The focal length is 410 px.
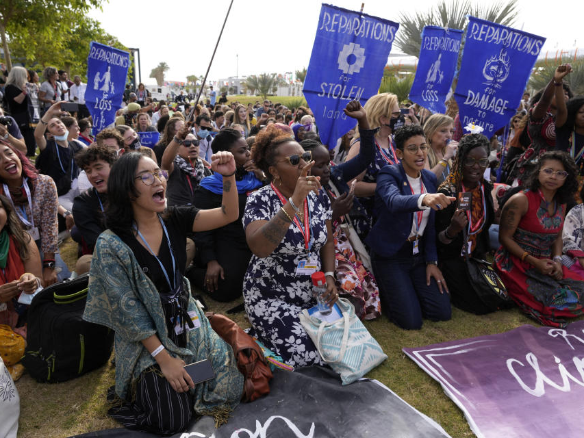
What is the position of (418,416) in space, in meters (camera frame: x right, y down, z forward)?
(0.84, 1.31, 2.75)

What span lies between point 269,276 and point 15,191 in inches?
101

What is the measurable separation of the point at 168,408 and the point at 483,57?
20.6 ft

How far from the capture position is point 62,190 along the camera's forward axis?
5.89 m

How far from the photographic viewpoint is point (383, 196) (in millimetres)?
3816

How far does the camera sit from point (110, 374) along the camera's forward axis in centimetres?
323

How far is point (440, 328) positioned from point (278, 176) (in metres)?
2.24

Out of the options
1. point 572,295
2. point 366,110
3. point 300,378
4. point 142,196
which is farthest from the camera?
point 366,110

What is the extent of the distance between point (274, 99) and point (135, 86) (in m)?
19.9

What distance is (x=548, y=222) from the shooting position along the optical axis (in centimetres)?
429

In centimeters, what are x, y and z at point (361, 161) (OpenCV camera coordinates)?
(75, -62, 449)

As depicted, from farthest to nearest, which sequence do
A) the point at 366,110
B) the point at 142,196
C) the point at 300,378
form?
1. the point at 366,110
2. the point at 300,378
3. the point at 142,196

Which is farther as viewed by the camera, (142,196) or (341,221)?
(341,221)

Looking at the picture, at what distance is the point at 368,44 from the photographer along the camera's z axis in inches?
226

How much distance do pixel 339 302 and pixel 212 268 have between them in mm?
1493

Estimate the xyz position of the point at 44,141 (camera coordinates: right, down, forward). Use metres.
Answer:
(-3.46, -1.09, 5.66)

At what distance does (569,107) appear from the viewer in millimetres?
5584

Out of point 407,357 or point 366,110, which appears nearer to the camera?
point 407,357

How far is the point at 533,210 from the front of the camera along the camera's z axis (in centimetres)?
428

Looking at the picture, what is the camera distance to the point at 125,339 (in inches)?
103

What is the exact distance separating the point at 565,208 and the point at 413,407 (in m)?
3.05

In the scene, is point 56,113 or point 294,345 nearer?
point 294,345

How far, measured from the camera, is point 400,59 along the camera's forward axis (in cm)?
2398
